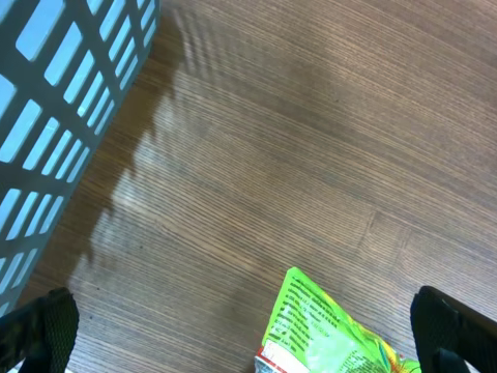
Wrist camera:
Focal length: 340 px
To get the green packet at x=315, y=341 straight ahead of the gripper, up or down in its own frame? down
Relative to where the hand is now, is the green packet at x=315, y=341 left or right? right
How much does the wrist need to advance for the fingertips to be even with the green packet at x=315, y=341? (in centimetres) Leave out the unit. 10.3
